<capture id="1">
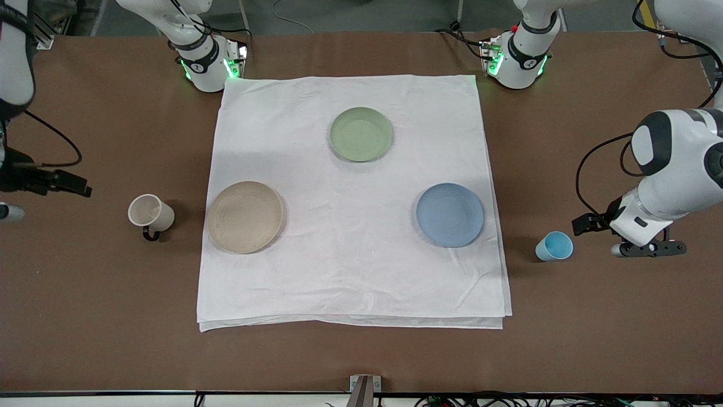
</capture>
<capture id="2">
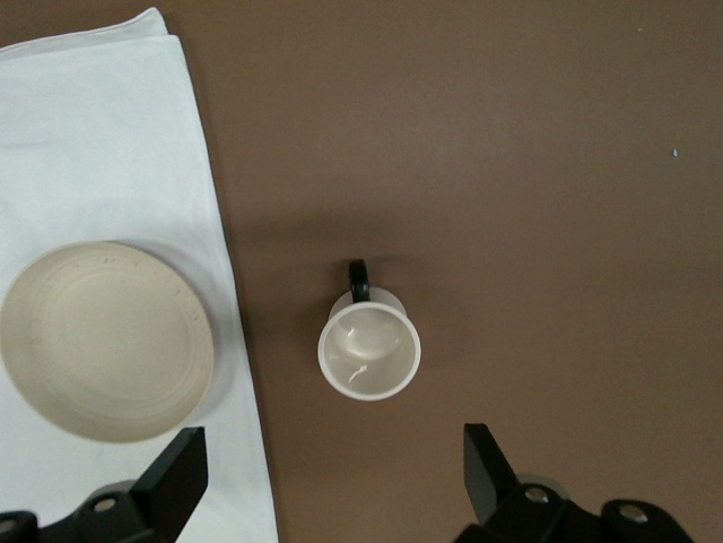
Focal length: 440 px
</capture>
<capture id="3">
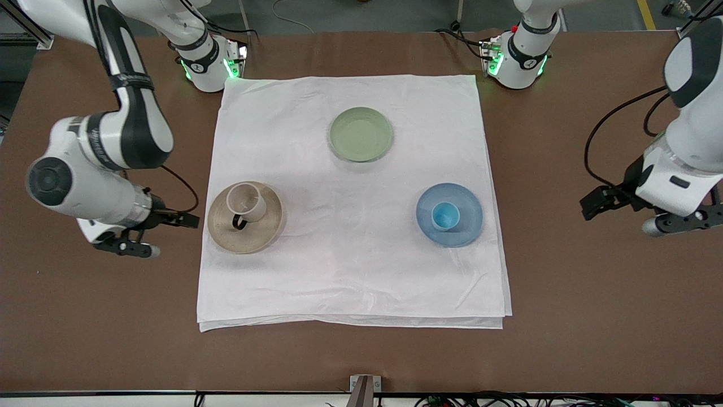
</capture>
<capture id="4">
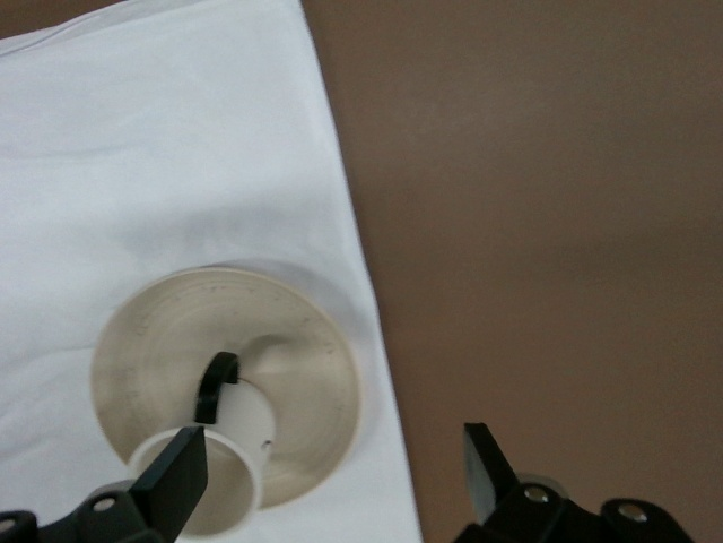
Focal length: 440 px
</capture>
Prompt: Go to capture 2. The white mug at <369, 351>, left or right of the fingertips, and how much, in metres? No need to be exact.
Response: Right by 0.02 metres

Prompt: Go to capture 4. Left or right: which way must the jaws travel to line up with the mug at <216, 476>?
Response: Left

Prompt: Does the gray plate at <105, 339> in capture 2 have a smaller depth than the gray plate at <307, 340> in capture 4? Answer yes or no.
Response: No

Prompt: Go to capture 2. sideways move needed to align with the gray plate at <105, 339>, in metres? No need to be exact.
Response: Left by 0.28 metres

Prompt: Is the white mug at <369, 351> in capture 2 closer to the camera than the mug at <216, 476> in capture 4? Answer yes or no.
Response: No

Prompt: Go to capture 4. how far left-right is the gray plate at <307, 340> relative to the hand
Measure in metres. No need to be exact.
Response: Left by 0.04 metres

